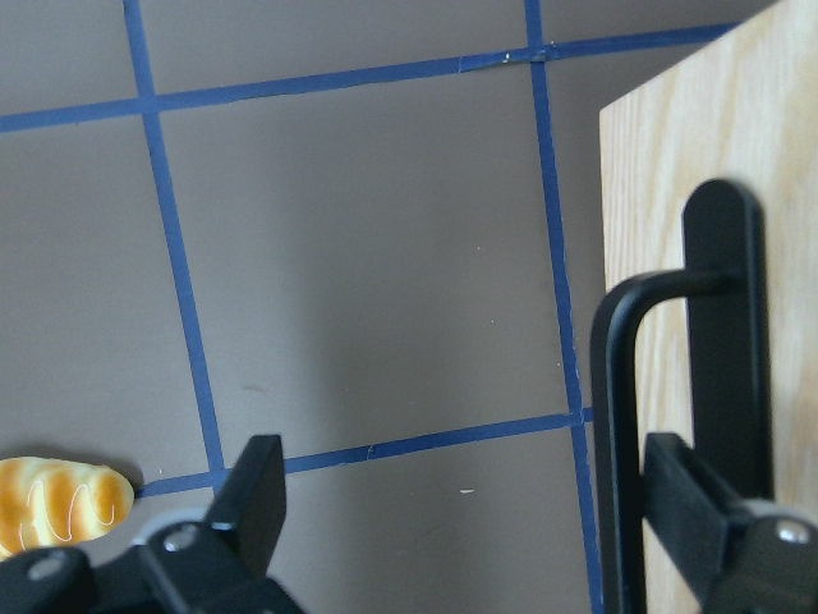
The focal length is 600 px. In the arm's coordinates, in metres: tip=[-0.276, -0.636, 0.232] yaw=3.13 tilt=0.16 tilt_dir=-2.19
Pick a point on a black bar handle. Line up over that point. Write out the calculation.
Black bar handle: at (617, 421)
Going straight down, the gripper lands at: (413, 340)
Offset right in the image: about 0.035 m
Offset up in the image: about 0.010 m, ignoring height (the point only appears below the landing spot because of the viewpoint)
Image right, in the arm's axes = (cos(yaw), sin(yaw)) = (cos(3.13), sin(3.13)) = (-1.000, 0.012)
Image up, in the arm's axes = (-sin(yaw), cos(yaw)) = (-0.012, -1.000)
Move = offset right * image right + offset up * image up = 0.035 * (-1.000, 0.012) + 0.010 * (-0.012, -1.000) = (-0.035, -0.010) m
Goal = tip + move = (-0.276, -0.636) + (-0.035, -0.010) = (-0.311, -0.646) m
Length of the move = sqrt((-0.035)^2 + (-0.010)^2) = 0.036 m
Lined up to begin with (within 0.02 m)? 0.036 >= 0.02, so no
